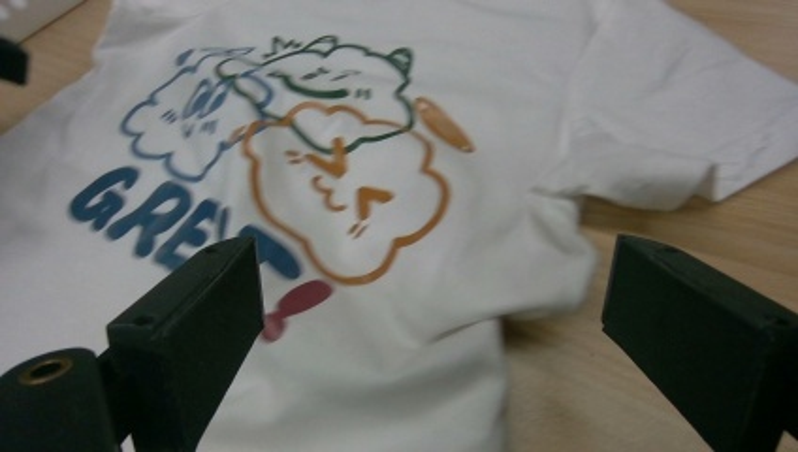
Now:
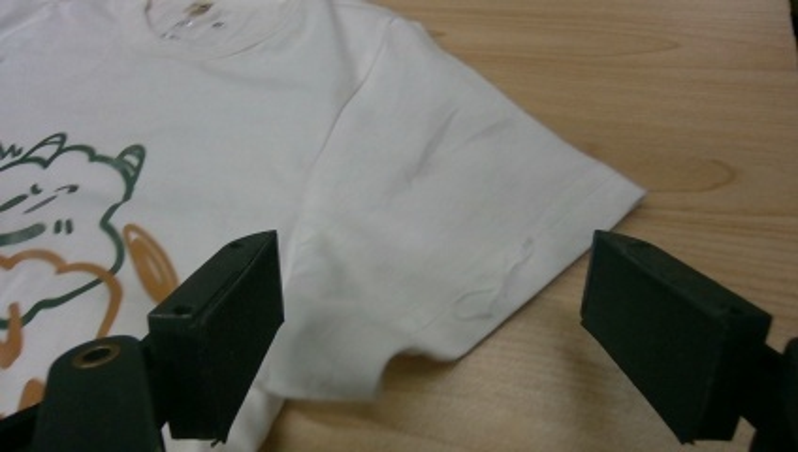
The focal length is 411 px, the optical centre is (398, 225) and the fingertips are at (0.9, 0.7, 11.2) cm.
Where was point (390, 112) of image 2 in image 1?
[631, 44]
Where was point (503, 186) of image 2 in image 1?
[735, 102]
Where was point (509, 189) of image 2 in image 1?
[740, 104]
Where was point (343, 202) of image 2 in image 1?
[601, 99]
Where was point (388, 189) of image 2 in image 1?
[638, 95]
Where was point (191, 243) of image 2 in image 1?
[474, 115]
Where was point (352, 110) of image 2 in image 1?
[597, 39]
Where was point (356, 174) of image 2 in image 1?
[609, 82]
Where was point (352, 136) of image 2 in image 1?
[601, 57]
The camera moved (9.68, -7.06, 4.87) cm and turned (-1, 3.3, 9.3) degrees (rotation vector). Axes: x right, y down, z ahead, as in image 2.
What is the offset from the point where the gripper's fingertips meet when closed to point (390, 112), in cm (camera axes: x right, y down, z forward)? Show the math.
In image 1: (631, 44)
Lens distortion: small
Without the rotation = (631, 44) rotated by (1, -3.3, -9.3) degrees = (571, 8)
Disparity in x = 571 − 390 = 181 px
Pixels from centre = 571 − 398 = 173 px
Depth = (focal length × move right − pixels from centre × move ahead) ÷ disparity = (411 × 9.68 − 173 × 4.87) ÷ 181 = (3978.48 − 842.51) ÷ 181 = 3135.97 ÷ 181 = 17.3 cm
Right of the camera = (x − centre x) × depth ÷ focal length = (390 − 398) × 17.3 ÷ 411 = -0.3 cm
Down from the camera = (y − centre y) × depth ÷ focal length = (112 − 225) × 17.3 ÷ 411 = -4.8 cm
Offset = (right, down, depth) − fingertips = (-0.3, -4.8, 17.3) − (0.9, 0.7, 11.2) = (-1.2, -5.5, 6.1) cm
Is that point where the fingertips would close? no
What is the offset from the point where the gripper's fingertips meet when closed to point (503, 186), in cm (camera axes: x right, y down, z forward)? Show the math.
In image 1: (735, 102)
Lens distortion: small
Without the rotation = (735, 102) rotated by (1, -3.3, -9.3) degrees = (676, 50)
Disparity in x = 676 − 503 = 173 px
Pixels from centre = 676 − 398 = 278 px
Depth = (focal length × move right − pixels from centre × move ahead) ÷ disparity = (411 × 9.68 − 278 × 4.87) ÷ 173 = (3978.48 − 1353.86) ÷ 173 = 2624.62 ÷ 173 = 15.2 cm
Right of the camera = (x − centre x) × depth ÷ focal length = (503 − 398) × 15.2 ÷ 411 = 3.9 cm
Down from the camera = (y − centre y) × depth ÷ focal length = (186 − 225) × 15.2 ÷ 411 = -1.4 cm
Offset = (right, down, depth) − fingertips = (3.9, -1.4, 15.2) − (0.9, 0.7, 11.2) = (3.0, -2.1, 4.0) cm
Is that point where the fingertips would close? no
